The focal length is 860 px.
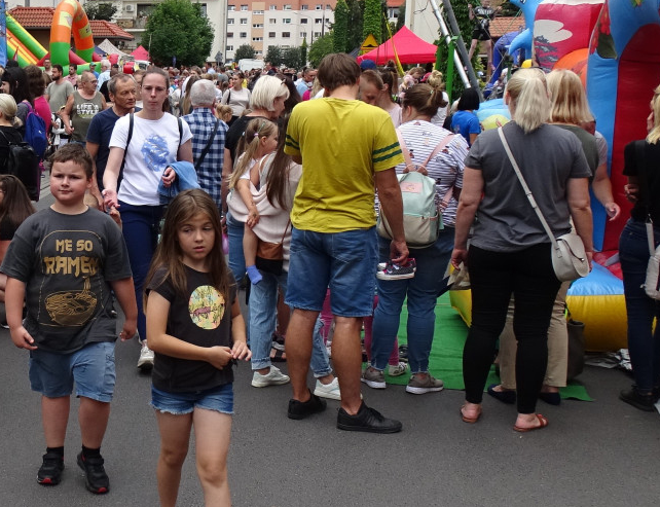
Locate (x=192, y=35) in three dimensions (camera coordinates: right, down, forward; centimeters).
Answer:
(-948, -1509, 5840)

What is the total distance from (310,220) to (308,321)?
552 millimetres

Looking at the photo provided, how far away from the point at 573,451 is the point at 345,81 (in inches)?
89.7

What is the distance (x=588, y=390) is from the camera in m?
5.63

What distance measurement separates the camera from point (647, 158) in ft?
16.4

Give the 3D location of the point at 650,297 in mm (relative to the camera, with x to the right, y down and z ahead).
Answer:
(1851, 251, 5211)

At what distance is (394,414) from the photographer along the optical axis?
5069 millimetres

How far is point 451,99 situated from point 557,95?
14216 millimetres

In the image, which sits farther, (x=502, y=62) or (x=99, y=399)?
(x=502, y=62)

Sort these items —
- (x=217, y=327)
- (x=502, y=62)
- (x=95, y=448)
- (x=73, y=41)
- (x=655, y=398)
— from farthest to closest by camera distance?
(x=73, y=41) > (x=502, y=62) > (x=655, y=398) > (x=95, y=448) > (x=217, y=327)

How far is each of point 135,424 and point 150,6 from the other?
7651 centimetres

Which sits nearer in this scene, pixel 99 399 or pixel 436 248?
pixel 99 399

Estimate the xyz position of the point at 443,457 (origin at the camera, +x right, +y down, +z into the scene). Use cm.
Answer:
(57, 103, 450)

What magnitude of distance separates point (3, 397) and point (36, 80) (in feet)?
17.9

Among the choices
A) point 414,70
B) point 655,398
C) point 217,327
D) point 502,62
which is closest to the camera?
point 217,327

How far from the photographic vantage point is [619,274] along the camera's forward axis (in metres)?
6.52

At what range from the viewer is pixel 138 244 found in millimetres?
5597

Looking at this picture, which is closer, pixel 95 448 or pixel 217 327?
pixel 217 327

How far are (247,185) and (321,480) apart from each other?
193 centimetres

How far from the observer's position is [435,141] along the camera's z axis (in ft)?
18.0

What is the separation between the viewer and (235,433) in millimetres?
4655

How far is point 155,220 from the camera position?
18.6 feet

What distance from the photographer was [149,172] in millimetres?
5545
